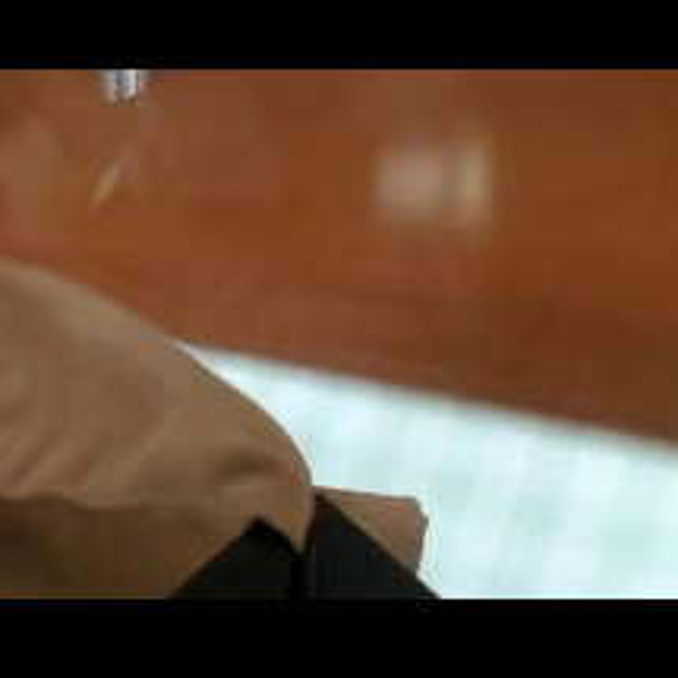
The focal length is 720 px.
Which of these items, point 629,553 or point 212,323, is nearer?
point 629,553

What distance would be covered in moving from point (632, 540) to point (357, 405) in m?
0.259

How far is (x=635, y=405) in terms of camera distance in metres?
0.623

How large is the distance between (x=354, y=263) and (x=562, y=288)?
0.208 metres

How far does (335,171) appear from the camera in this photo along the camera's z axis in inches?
31.42

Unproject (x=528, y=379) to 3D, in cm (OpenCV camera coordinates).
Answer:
(16.9, 3.7, 66.0)

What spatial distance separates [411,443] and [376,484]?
0.161 ft

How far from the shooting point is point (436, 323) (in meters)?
0.713

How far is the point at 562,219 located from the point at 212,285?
36.1cm

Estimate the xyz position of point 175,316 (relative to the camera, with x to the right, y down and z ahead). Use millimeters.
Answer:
(-176, -24, 767)

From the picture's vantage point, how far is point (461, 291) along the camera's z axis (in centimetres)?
72.1

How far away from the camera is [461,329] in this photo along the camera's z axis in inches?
27.67

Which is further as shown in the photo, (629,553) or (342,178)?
(342,178)

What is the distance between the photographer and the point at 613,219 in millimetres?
714

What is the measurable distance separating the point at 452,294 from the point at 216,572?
60.6cm

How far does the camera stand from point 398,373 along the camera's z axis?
27.46 inches

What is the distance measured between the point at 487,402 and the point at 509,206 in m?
0.214

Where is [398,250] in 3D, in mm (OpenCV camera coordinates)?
(62, -91, 761)

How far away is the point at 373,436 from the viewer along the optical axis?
67.3 centimetres

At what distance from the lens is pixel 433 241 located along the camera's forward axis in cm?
75.7

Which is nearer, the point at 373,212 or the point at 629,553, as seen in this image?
the point at 629,553
